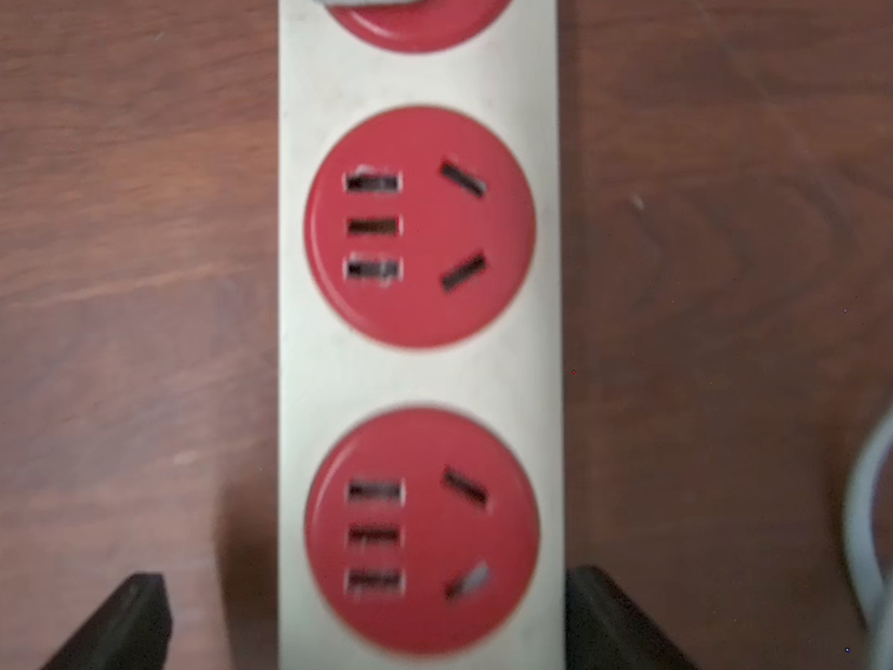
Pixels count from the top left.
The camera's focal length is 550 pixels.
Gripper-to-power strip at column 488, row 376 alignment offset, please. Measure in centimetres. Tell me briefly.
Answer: 1.8 centimetres to the right and 3.8 centimetres up, roughly.
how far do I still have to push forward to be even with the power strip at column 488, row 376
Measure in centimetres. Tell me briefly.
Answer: About 0.9 centimetres along the axis.
